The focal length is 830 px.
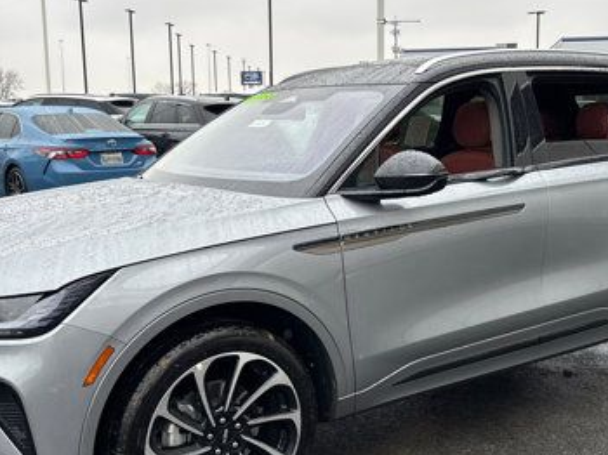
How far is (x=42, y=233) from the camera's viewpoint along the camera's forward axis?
2.99m

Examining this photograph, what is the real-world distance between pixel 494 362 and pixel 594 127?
139cm

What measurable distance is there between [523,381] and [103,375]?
2.77 metres

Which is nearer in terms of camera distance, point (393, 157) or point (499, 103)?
point (393, 157)

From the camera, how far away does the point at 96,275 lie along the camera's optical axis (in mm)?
2665

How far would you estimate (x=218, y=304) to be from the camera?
2.87 metres

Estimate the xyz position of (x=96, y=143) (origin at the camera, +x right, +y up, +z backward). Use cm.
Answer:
(-265, 107, -1072)

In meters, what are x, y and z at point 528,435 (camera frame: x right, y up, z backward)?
(1.07, -0.99, -3.90)

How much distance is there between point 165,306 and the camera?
2733 millimetres

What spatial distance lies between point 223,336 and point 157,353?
0.23 meters

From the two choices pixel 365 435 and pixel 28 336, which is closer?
pixel 28 336

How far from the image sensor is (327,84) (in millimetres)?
4047

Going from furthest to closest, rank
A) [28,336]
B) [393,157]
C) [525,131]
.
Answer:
[525,131], [393,157], [28,336]

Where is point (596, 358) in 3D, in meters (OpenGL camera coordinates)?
(1.81, -0.81, -5.08)

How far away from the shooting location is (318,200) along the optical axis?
3.19 m

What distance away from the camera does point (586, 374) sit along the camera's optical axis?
188 inches

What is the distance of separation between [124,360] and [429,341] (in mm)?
1321

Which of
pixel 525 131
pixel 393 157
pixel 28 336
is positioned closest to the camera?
pixel 28 336

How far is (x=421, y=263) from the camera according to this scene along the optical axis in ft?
11.0

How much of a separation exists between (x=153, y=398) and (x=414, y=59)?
6.73 feet

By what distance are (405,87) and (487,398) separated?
1795 millimetres

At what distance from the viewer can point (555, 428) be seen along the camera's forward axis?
3978 mm
